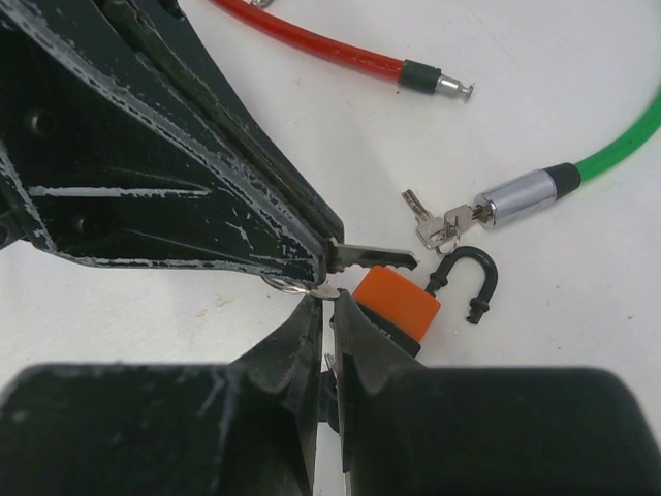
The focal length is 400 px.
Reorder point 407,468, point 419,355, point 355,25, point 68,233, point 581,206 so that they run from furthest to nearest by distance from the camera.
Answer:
point 355,25, point 581,206, point 419,355, point 68,233, point 407,468

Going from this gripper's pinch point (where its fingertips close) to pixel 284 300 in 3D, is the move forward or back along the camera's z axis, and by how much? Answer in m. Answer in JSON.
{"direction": "forward", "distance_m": 0.082}

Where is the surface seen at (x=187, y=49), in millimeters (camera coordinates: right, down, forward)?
(-37, -52, 102)

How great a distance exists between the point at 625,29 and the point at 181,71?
0.32 metres

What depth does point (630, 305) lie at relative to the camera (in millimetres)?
215

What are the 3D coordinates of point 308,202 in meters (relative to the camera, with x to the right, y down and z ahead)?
(-0.006, -0.013, 0.107)

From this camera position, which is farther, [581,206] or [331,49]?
[331,49]

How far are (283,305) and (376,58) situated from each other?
0.575 ft

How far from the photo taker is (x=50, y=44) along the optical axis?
3.14 inches

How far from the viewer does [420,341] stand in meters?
0.22

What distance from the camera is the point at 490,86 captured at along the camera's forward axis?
0.887 ft

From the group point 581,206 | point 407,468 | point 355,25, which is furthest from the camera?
point 355,25

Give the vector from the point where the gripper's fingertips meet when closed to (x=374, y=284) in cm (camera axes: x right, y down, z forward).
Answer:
(2.4, 0.0, 6.1)

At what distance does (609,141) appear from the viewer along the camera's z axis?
0.816ft

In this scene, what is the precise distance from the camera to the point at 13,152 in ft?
0.32

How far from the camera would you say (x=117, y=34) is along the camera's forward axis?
89 mm

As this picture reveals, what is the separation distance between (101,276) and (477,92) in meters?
0.27

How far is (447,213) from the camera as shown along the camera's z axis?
0.22 metres

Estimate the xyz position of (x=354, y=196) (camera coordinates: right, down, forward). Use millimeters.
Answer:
(14, -34, 250)

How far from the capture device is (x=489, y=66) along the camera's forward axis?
0.28 meters

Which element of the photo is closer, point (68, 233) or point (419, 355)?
point (68, 233)

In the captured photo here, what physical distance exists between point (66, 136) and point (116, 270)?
0.521 ft

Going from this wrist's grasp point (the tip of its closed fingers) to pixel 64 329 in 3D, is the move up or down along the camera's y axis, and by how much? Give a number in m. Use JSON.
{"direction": "down", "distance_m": 0.029}

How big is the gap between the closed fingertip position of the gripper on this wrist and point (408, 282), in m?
0.07

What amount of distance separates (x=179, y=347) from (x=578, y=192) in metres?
0.25

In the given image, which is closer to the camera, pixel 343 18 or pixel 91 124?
pixel 91 124

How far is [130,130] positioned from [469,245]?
0.19 m
